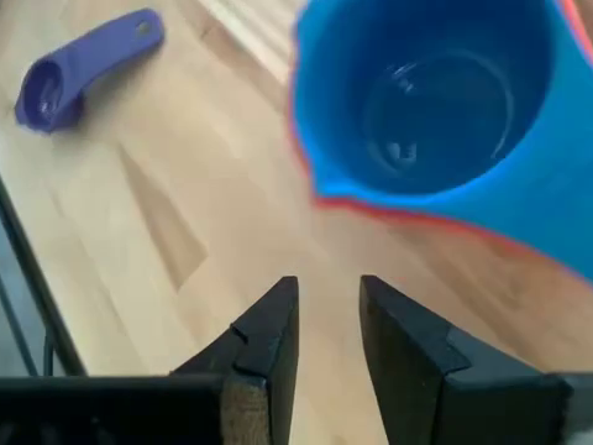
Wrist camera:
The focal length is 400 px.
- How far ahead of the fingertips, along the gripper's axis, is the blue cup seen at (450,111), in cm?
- The blue cup seen at (450,111) is 7.2 centimetres ahead.
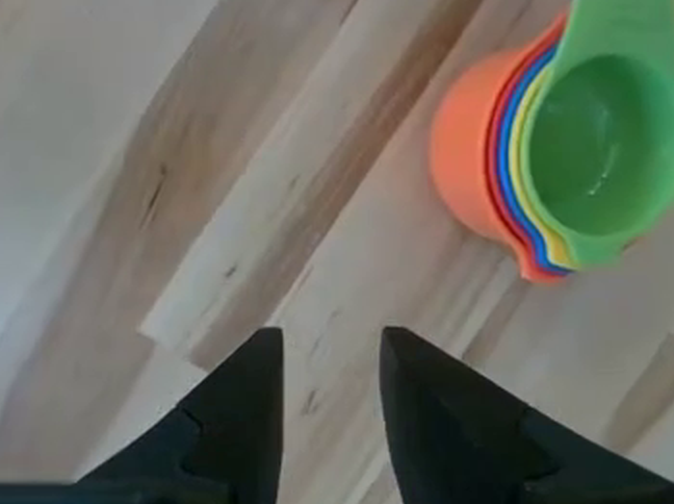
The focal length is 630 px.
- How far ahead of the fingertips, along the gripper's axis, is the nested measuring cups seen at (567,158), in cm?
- The nested measuring cups seen at (567,158) is 13.7 centimetres ahead.
